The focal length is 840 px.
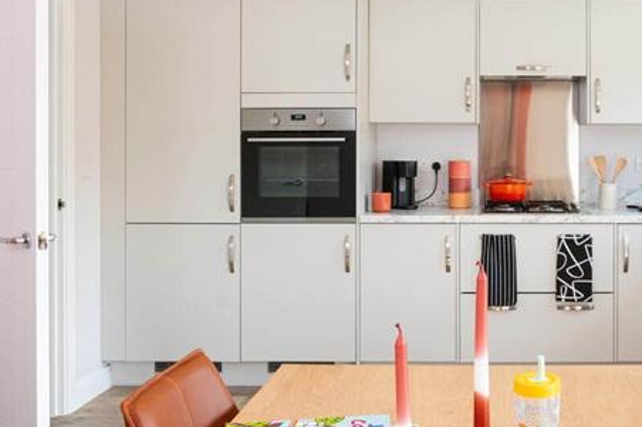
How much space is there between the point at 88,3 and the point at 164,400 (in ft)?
10.9

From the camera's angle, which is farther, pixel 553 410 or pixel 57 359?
pixel 57 359

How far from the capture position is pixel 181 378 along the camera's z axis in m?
1.80

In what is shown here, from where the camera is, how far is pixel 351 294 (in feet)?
14.9

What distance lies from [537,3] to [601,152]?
98cm

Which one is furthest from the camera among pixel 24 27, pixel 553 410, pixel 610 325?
pixel 610 325

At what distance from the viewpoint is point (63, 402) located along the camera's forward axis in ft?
14.4

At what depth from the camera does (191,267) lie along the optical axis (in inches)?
185

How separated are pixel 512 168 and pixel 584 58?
79cm

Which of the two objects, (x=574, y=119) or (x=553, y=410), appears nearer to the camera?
(x=553, y=410)

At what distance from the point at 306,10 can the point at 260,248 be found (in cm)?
129

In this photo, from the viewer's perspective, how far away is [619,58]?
14.7 ft

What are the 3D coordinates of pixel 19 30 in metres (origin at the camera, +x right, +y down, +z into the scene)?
(-0.94, -0.58, 2.88)

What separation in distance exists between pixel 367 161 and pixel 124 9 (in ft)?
4.93

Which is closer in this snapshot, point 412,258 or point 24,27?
point 24,27

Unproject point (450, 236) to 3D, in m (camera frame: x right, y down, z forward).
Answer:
(0.70, 0.12, 4.44)

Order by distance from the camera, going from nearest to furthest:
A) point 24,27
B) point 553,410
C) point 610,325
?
point 553,410
point 24,27
point 610,325

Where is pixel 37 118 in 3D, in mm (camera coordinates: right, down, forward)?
(-861, -299, 2821)

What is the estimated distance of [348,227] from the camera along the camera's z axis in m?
4.52

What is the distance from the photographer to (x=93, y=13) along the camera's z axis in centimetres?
460

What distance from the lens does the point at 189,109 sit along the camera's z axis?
183 inches

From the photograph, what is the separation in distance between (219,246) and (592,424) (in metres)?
3.23

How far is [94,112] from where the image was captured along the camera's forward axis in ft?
15.3
